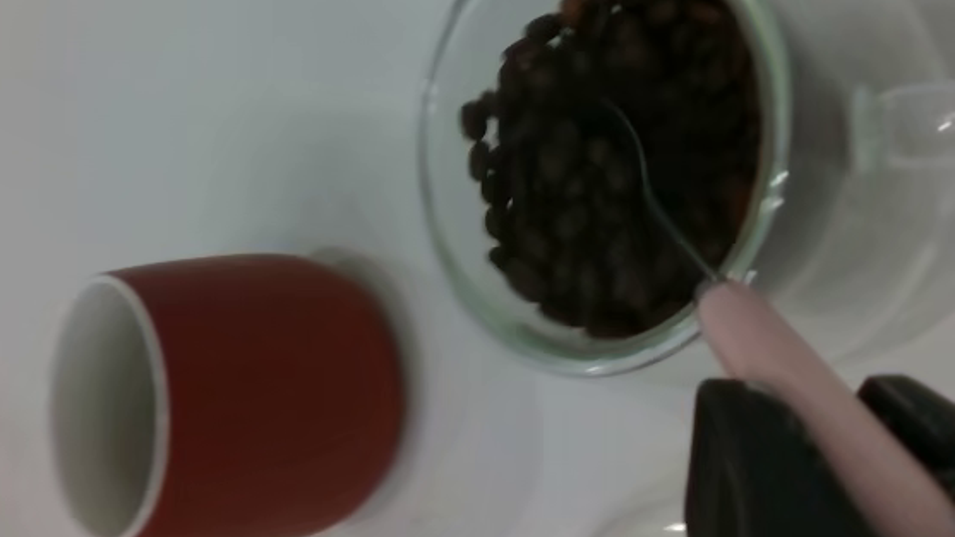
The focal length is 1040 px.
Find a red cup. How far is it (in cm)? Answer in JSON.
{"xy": [225, 405], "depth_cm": 29.1}
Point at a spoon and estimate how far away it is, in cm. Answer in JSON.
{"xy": [892, 500], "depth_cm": 10.7}
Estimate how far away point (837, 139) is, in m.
0.236
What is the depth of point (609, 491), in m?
0.282
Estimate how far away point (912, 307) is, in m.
0.228
